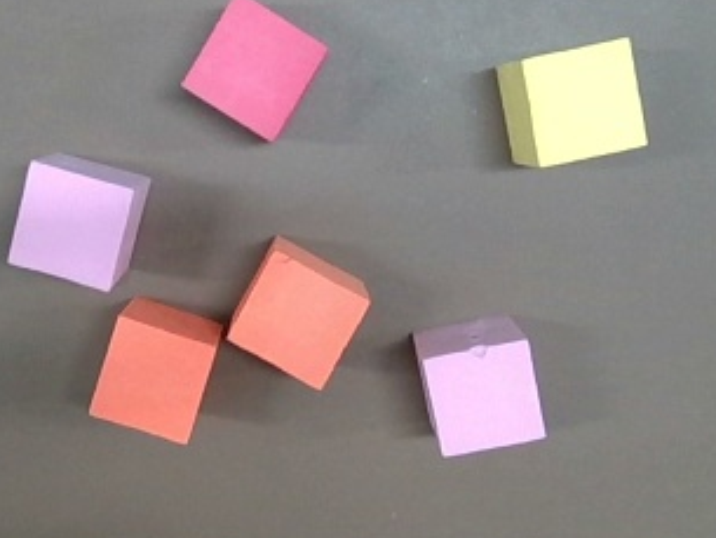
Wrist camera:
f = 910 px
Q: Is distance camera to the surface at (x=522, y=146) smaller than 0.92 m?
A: Yes.
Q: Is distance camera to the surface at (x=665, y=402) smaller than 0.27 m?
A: No.
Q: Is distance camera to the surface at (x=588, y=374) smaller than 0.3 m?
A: No.
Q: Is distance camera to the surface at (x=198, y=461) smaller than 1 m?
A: Yes.
